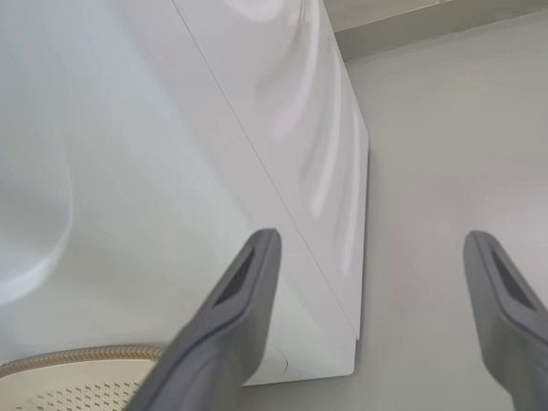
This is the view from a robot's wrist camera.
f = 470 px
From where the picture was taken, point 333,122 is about 58.6 centimeters away.
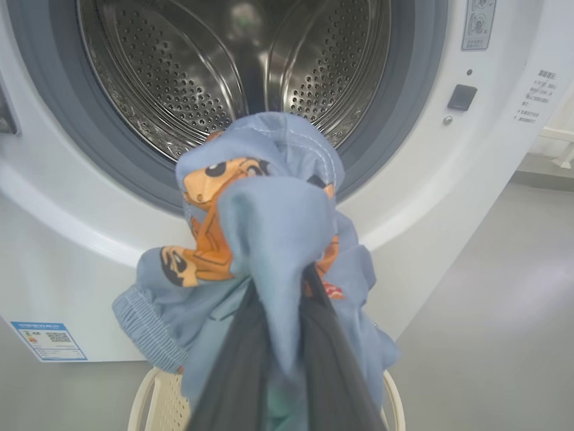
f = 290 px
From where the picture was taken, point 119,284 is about 37.2 centimeters away.
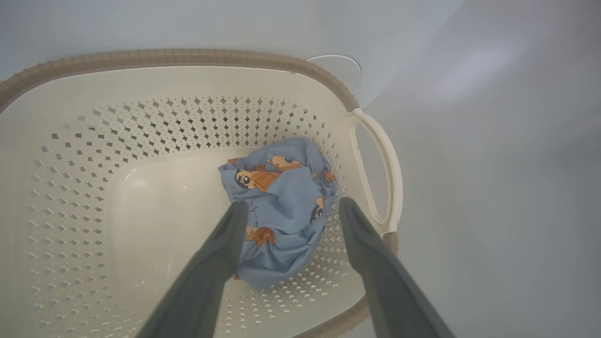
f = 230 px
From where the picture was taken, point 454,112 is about 41.8 centimeters away.
